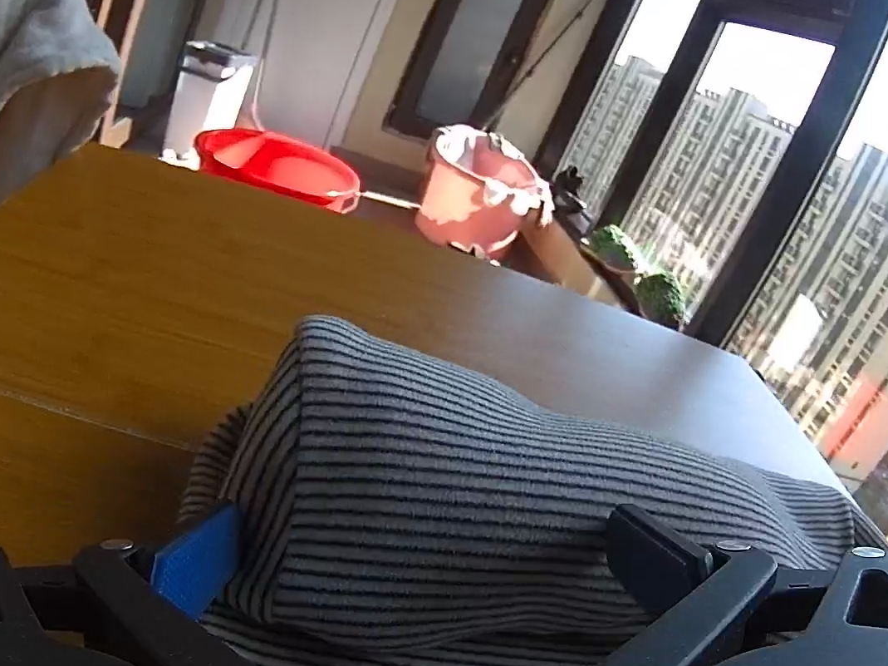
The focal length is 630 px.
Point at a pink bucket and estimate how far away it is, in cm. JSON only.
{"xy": [463, 210], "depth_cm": 195.4}
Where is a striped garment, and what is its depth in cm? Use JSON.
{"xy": [427, 515], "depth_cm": 13.3}
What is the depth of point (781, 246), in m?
1.232
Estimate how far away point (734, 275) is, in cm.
130.7
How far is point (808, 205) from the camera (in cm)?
119.2
